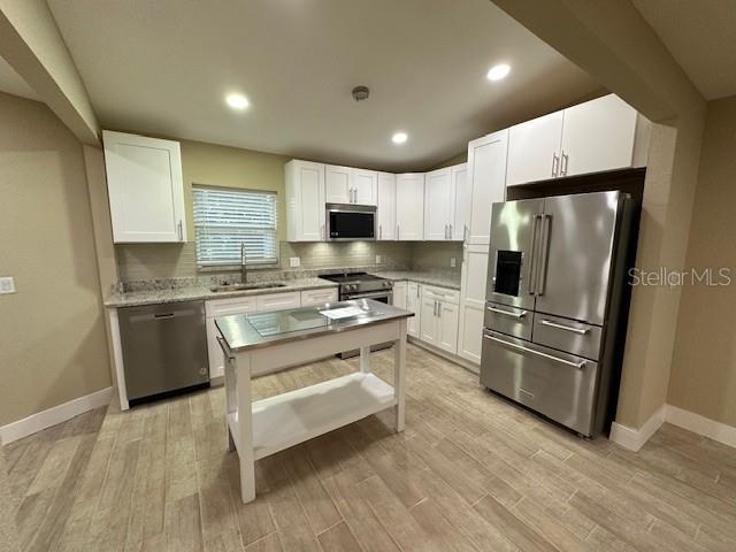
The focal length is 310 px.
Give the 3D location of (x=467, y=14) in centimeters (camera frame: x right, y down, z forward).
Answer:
(63, -166, 196)

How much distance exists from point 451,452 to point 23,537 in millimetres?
2470

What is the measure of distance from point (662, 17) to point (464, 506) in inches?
113

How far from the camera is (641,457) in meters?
2.18

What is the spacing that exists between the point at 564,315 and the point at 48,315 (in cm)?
410

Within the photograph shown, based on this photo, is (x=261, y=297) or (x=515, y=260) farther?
(x=261, y=297)

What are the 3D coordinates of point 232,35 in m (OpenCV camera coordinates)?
(-0.88, -1.56, 1.99)

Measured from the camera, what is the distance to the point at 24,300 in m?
2.38

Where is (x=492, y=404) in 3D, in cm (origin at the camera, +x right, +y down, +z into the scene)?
(115, 118, 284)

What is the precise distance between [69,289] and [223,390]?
5.14 feet

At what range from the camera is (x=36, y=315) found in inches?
96.1

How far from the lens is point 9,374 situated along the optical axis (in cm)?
234

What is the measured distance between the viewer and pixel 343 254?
454cm

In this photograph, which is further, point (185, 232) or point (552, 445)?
point (185, 232)

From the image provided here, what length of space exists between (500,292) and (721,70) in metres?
1.96

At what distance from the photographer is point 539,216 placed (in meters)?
2.43

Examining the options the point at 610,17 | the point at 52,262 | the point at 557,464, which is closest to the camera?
the point at 610,17

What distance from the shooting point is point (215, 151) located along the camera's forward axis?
3.44 meters

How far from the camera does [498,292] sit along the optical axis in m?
2.81

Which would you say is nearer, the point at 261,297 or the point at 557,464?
the point at 557,464

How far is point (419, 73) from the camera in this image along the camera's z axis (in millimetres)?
2492

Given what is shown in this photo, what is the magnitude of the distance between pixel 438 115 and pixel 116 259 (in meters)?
3.48

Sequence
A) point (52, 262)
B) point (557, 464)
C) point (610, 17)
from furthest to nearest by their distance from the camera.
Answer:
point (52, 262) > point (557, 464) > point (610, 17)
